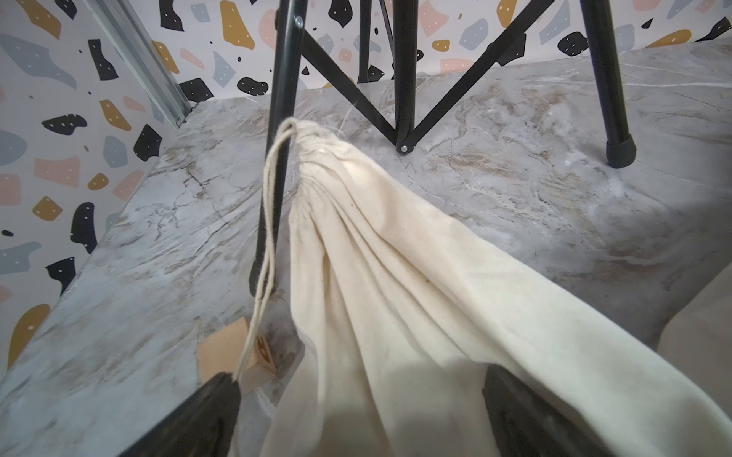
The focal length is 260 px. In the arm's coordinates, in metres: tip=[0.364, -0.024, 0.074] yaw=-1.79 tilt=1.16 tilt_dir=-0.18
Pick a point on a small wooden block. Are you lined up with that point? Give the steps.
Small wooden block: pixel (219, 349)
Spot straight below the gripper: (373, 410)
Offset right in the picture ≈ -0.086 m
Offset up in the picture ≈ 0.025 m
Picture right, in the arm's axes = (cos(yaw), sin(yaw)) = (cos(-1.79), sin(-1.79)) = (-0.217, -0.976)
Picture up, in the arm's axes = (-sin(yaw), cos(yaw)) = (0.976, -0.217)
Move = offset right × picture right + offset up × picture up = -0.086 × (-0.217, -0.976) + 0.025 × (0.976, -0.217) = (0.043, 0.079) m
New position = tip + move = (0.364, -0.024) + (0.043, 0.079) = (0.407, 0.055) m
Length of the move = √(0.043² + 0.079²) = 0.090 m
Lined up (within 0.02 m)? 0.090 ≥ 0.02, so no
